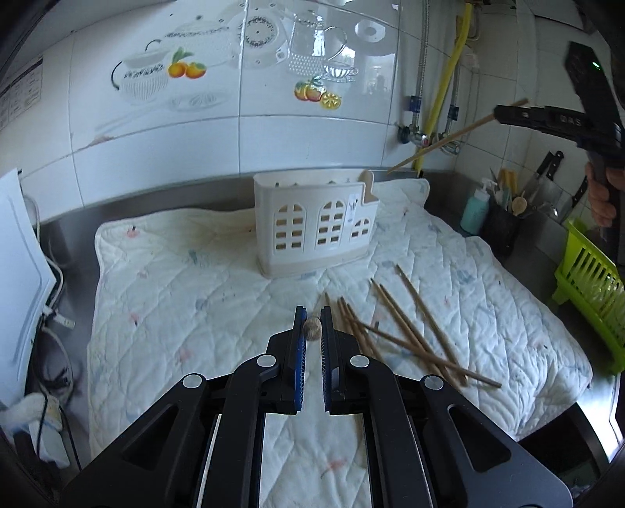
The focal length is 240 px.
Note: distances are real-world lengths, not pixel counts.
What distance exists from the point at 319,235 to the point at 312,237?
0.44 inches

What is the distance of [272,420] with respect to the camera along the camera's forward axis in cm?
18.9

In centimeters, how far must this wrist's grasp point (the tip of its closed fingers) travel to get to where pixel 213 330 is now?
19.4

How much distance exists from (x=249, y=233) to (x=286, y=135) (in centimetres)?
20.0

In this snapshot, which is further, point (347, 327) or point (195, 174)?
point (195, 174)

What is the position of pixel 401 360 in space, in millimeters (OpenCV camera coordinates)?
(104, 129, 255)

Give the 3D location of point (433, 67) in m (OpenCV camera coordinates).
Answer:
(0.306, -0.477, 0.425)

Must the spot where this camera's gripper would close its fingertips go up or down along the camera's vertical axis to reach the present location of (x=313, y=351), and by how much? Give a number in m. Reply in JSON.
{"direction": "down", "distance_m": 0.081}

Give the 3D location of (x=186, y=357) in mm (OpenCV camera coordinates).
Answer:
(-147, 120, 229)

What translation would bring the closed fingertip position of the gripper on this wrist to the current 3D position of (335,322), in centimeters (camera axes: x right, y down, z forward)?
(2.7, 5.4, 16.9)

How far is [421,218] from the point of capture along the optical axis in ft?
1.915

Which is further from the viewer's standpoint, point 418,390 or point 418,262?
point 418,262

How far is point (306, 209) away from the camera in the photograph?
1.029 ft

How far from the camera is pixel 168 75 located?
0.254 meters

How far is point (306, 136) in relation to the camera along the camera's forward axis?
1.410 ft

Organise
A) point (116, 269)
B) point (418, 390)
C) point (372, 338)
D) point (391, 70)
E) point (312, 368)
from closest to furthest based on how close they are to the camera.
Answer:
1. point (418, 390)
2. point (312, 368)
3. point (372, 338)
4. point (116, 269)
5. point (391, 70)

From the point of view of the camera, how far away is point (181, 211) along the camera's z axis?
36.9 centimetres

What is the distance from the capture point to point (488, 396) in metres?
0.200

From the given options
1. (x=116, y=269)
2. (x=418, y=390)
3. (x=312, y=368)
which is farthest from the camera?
(x=116, y=269)

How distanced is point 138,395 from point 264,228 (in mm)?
266

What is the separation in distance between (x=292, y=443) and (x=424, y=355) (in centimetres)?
18.2

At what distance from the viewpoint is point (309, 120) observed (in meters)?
0.412

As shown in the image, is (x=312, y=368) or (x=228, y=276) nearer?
(x=312, y=368)

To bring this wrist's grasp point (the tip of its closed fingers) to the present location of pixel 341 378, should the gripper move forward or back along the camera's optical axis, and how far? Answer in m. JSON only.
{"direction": "back", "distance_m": 0.057}

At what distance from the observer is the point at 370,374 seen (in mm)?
70

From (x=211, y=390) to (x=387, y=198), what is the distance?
561mm

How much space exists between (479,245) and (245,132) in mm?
549
